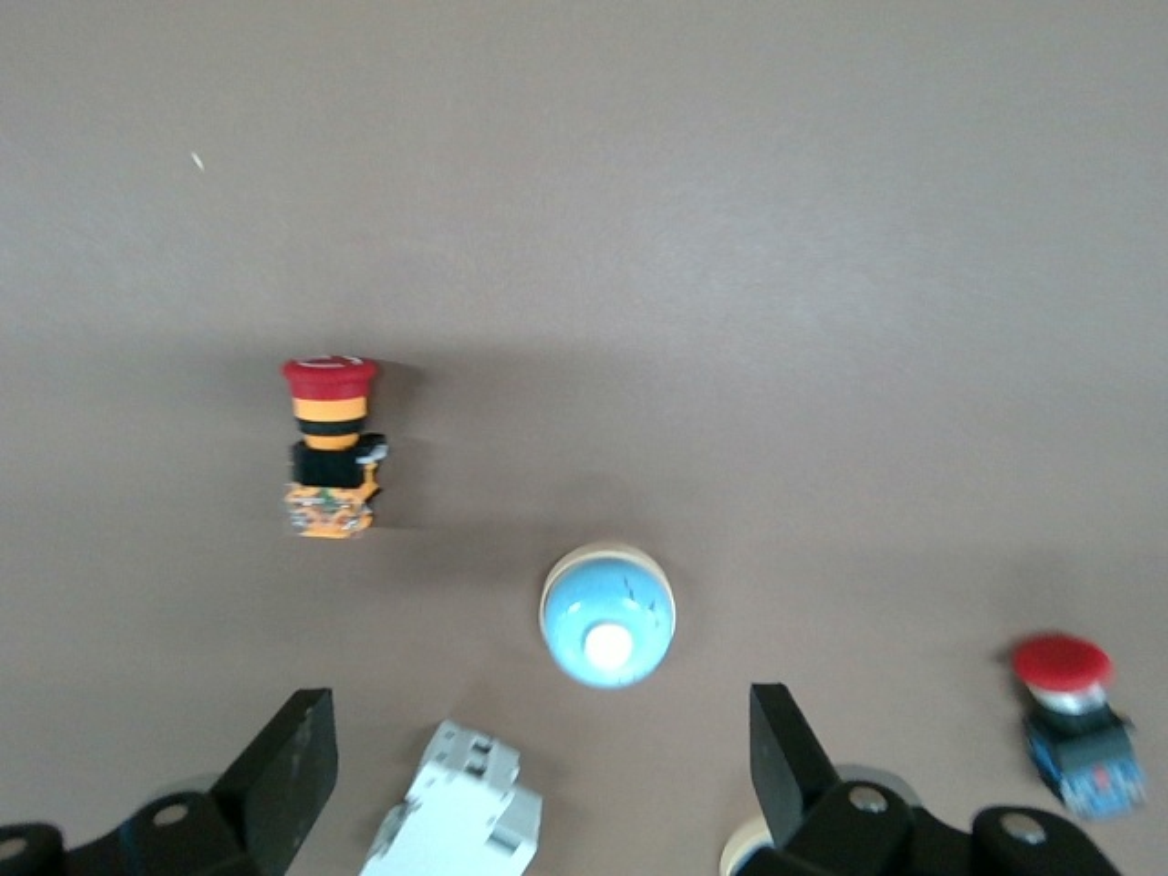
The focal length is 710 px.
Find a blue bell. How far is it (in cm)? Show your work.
Position in the image: (608, 615)
Edges: (607, 542), (607, 688)
Span in the image = 688 - 542 = 146 px
True span ≈ 6.5 cm
Distance = focal length * true span / span in the image = 710 * 6.5 / 146 = 31.6 cm
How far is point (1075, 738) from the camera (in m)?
0.321
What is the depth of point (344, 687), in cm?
35.1
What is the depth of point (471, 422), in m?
0.326
